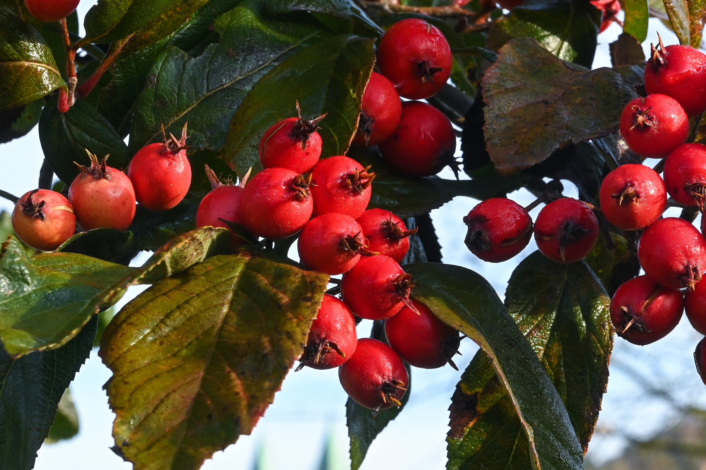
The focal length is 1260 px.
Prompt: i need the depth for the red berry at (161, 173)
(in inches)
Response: About 11.3 in.

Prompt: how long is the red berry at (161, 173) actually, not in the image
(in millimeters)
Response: 21 mm end to end.

